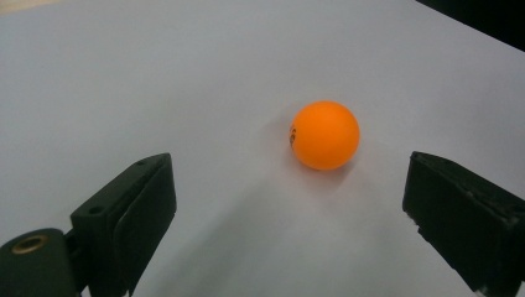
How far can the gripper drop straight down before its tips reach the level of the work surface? 4.4cm.
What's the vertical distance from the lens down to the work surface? 14.0cm.
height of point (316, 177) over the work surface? 0.0cm.
